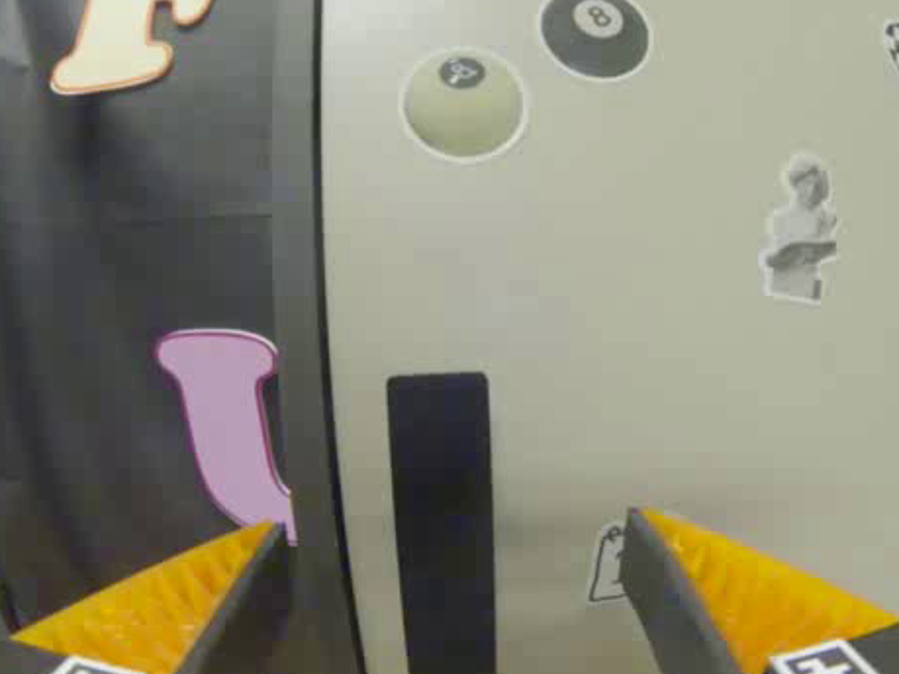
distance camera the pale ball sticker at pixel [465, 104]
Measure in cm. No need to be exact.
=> 18 centimeters
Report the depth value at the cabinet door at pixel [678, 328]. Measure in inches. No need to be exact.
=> 7 inches
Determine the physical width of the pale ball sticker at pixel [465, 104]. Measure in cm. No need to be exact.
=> 3 centimeters
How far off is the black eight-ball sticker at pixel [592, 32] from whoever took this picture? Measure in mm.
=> 181 millimeters
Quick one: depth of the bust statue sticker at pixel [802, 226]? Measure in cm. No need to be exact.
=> 18 centimeters
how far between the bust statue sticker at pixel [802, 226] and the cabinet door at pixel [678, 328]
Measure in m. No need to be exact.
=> 0.06 meters
